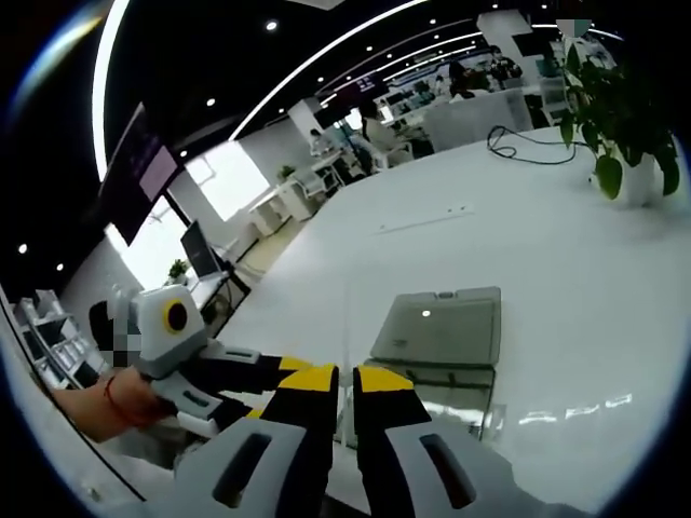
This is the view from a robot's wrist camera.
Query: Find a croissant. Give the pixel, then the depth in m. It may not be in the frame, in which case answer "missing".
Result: missing
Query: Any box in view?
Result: yes
